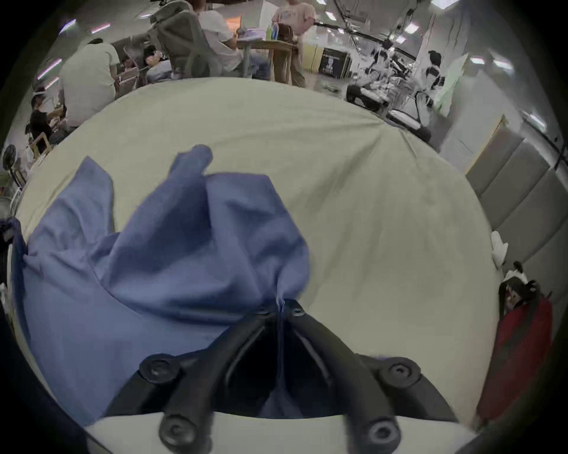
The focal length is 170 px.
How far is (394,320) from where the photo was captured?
101 millimetres

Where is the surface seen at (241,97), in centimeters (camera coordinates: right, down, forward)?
(-10.1, -30.6, 31.5)

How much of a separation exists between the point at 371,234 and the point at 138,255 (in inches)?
7.32

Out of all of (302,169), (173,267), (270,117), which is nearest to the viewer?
(173,267)

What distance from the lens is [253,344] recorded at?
0.219 feet

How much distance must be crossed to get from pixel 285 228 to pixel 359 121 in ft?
1.284

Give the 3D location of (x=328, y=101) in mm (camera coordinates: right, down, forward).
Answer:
(135, -382, 407)

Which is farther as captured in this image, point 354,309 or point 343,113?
point 343,113

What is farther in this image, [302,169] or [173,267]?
[302,169]

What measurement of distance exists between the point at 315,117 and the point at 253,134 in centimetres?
15.9

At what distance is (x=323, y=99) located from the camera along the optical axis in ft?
1.352

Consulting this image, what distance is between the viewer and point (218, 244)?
103 millimetres

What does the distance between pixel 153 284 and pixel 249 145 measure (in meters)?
0.178

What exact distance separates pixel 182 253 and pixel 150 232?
0.027 m

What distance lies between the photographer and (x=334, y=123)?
0.285 m

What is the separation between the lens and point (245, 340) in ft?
0.215

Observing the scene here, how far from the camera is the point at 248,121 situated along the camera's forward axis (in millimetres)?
232

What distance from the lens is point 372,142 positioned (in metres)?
0.271

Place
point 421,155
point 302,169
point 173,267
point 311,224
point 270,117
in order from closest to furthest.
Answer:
1. point 173,267
2. point 311,224
3. point 302,169
4. point 270,117
5. point 421,155

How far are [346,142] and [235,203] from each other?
22.1 centimetres

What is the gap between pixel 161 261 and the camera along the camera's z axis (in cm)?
9.0

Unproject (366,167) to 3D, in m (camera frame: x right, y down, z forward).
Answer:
(0.113, -0.083, 0.207)

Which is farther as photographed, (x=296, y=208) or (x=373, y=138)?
(x=373, y=138)
